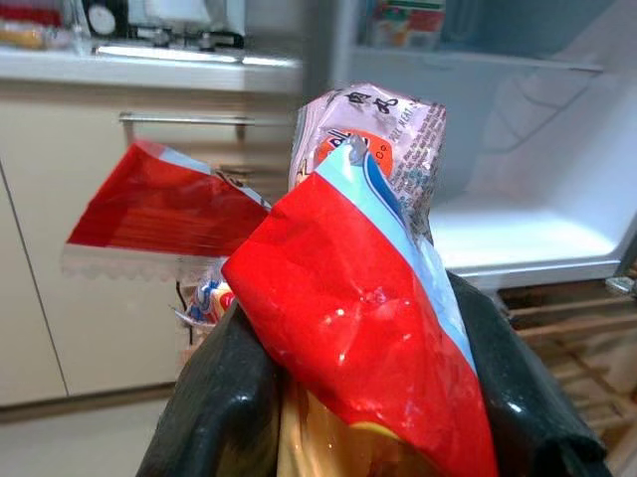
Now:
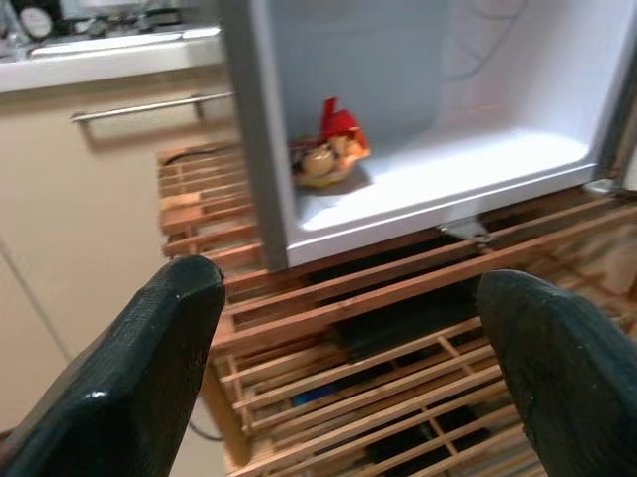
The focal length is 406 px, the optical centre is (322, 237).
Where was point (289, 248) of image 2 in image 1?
hidden
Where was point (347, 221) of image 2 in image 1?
hidden
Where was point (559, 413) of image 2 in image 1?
on the gripper
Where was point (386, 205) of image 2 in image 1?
hidden
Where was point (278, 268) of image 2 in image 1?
hidden
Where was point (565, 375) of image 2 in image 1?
on the gripper
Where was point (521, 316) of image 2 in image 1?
on the gripper
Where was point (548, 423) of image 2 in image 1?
on the gripper
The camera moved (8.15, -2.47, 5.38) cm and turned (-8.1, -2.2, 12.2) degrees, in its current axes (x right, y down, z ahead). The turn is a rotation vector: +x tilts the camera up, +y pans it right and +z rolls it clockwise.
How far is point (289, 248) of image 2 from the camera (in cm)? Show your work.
Match in image 1: hidden, so can't triangulate
Depth by eye ≈ 34.6 cm
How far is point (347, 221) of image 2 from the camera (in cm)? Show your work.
Match in image 1: hidden, so can't triangulate
Depth by eye ≈ 36.0 cm
